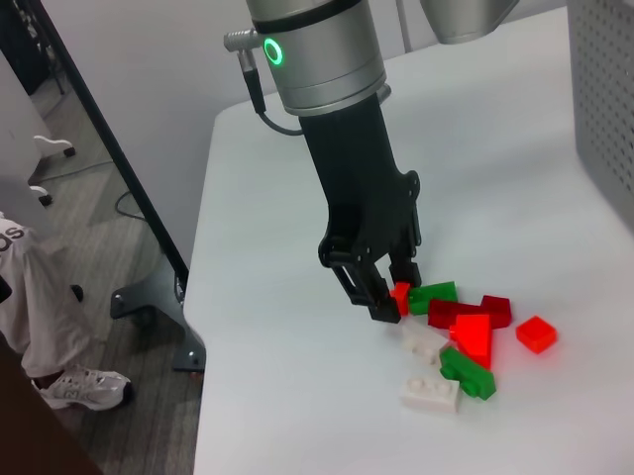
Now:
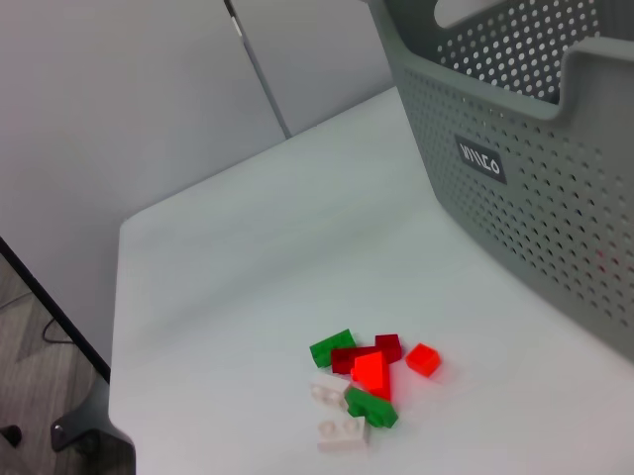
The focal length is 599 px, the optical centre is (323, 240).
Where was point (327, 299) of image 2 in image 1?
[429, 241]
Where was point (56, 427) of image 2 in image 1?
[117, 296]
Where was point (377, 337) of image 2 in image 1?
[485, 298]
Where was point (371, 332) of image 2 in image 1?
[479, 291]
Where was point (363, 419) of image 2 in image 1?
[457, 383]
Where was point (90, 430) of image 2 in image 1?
[148, 306]
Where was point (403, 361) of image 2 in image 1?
[511, 330]
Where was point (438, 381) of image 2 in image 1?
[550, 360]
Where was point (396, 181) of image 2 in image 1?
[527, 124]
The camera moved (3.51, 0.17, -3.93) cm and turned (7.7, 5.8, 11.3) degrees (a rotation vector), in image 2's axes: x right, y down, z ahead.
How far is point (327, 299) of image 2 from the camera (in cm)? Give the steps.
Same point in image 1: (429, 241)
Lens distortion: small
With the camera's turn undone = (429, 241) rotated by (-7.7, -5.8, -11.3) degrees = (374, 306)
Parallax in x = 374 - 327 = 47 px
Pixels from centre = 374 - 323 = 51 px
Depth = (focal length * move right - pixels from centre * move ahead) / parallax = (599 * 3.51 - 51 * (-3.93)) / 47 = (2102.49 - (-200.43)) / 47 = 2302.92 / 47 = 49.0 cm
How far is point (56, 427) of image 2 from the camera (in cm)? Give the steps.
Same point in image 1: (117, 296)
Lens distortion: small
With the camera's turn undone = (117, 296) rotated by (-7.7, -5.8, -11.3) degrees = (65, 431)
Parallax in x = 65 - 56 = 9 px, too small to triangulate
Depth ≈ 157.0 cm
